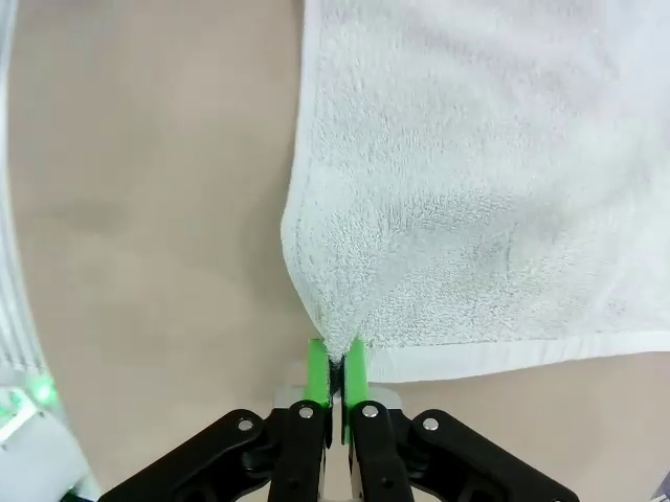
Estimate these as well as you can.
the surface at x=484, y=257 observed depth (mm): 161
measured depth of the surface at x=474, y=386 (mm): 194
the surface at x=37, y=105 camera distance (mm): 142
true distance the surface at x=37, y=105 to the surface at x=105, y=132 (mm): 52
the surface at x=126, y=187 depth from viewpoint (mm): 159
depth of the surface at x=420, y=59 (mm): 139
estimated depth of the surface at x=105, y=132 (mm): 150
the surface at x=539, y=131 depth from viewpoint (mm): 145
